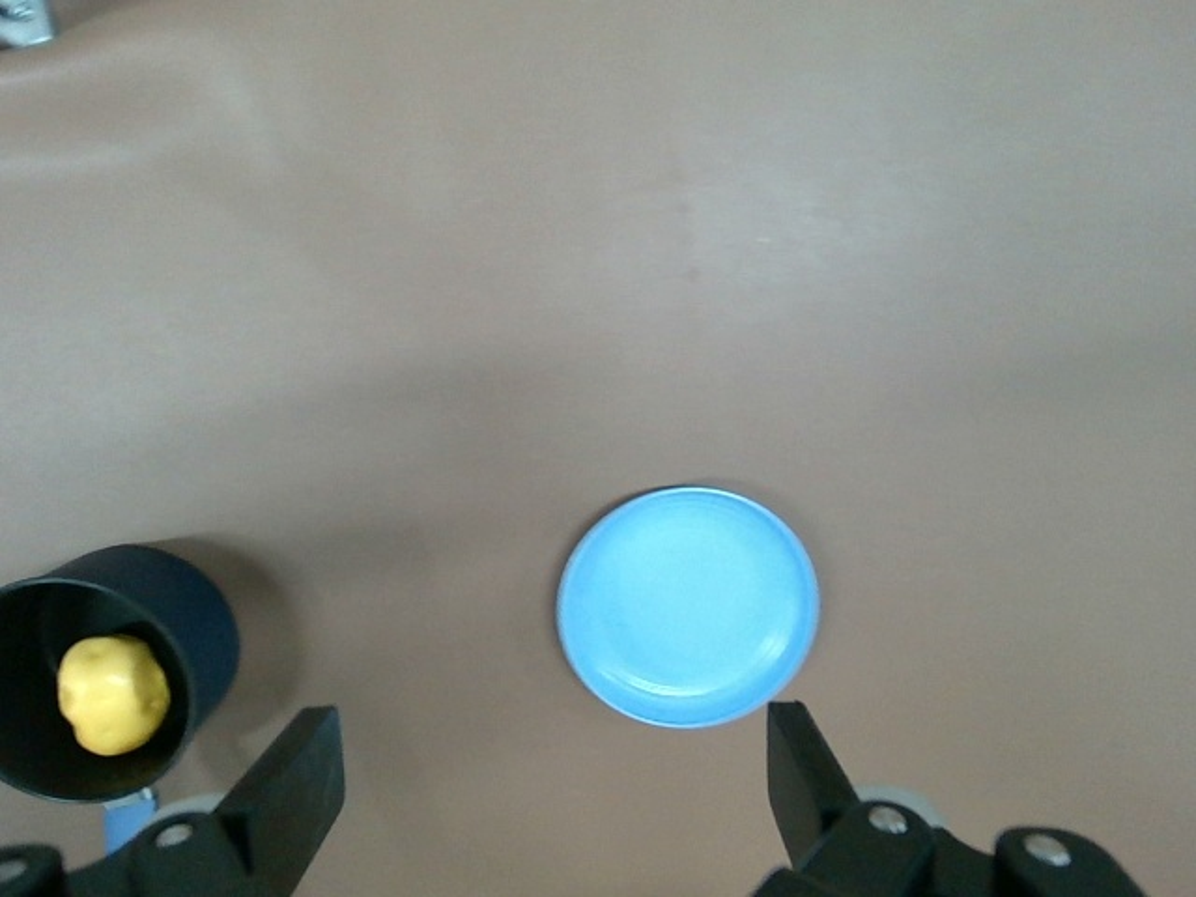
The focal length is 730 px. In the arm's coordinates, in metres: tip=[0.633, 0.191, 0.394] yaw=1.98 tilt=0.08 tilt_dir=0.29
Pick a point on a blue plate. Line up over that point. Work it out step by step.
Blue plate: at (686, 602)
Where the gripper would land: (587, 431)
Offset right in the picture ≈ 0.076 m
Offset up in the picture ≈ -0.138 m
Picture right, in the arm's axes = (cos(yaw), sin(yaw)) = (cos(1.98), sin(1.98)) = (-0.398, 0.917)
Picture up, in the arm's axes = (-sin(yaw), cos(yaw)) = (-0.917, -0.398)
Move = offset right · picture right + offset up · picture up = 0.076 · (-0.398, 0.917) + (-0.138) · (-0.917, -0.398) = (0.096, 0.125) m
New position = tip + move = (0.633, 0.191) + (0.096, 0.125) = (0.729, 0.316) m
Distance to move = √(0.096² + 0.125²) = 0.158 m
Already lined up (within 0.02 m)? 0.158 ≥ 0.02, so no
